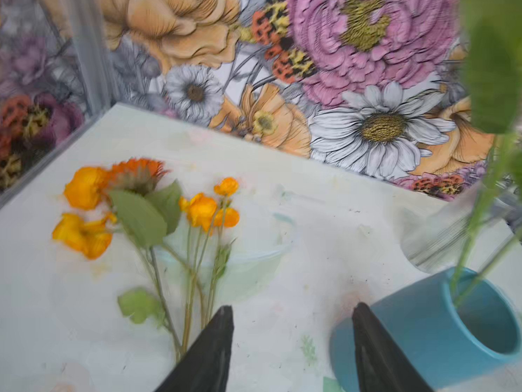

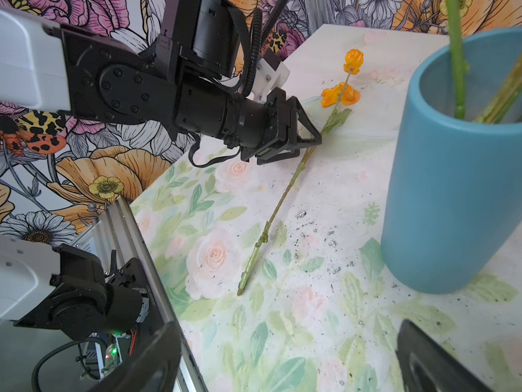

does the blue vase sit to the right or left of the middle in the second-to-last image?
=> Right.
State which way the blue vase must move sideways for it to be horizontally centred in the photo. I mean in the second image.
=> Left.
